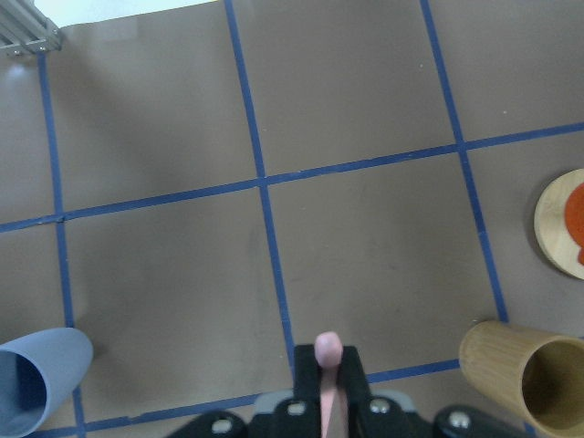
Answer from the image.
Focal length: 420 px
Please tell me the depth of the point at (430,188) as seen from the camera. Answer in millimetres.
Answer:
roughly 488 millimetres
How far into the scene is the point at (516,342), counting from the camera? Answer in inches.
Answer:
roughly 14.4 inches
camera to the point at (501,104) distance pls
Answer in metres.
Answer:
roughly 0.499 metres
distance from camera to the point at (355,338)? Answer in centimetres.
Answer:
roughly 46.9 centimetres
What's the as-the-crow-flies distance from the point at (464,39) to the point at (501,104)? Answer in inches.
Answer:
roughly 3.6 inches
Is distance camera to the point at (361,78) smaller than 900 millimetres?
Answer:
yes
